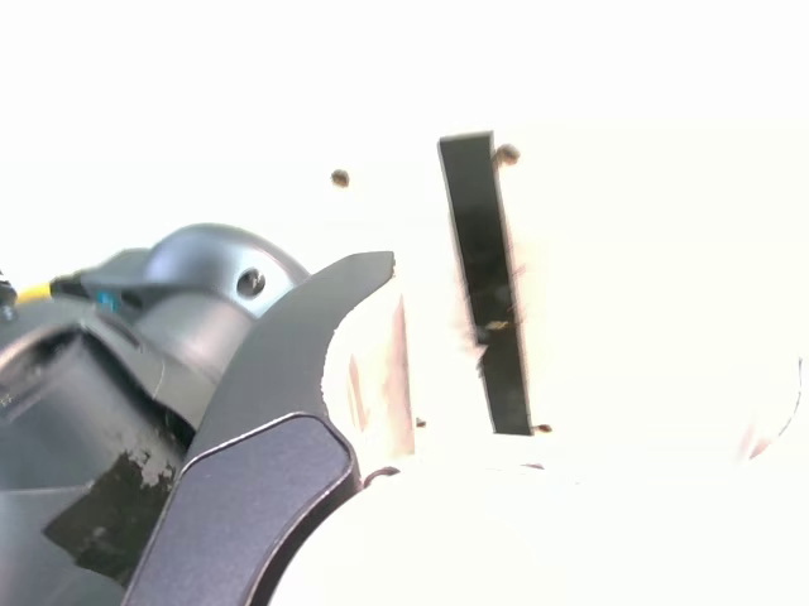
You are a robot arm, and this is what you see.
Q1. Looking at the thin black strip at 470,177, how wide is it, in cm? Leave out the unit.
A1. 1.8

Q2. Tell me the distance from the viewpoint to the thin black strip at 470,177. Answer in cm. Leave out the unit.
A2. 17.7

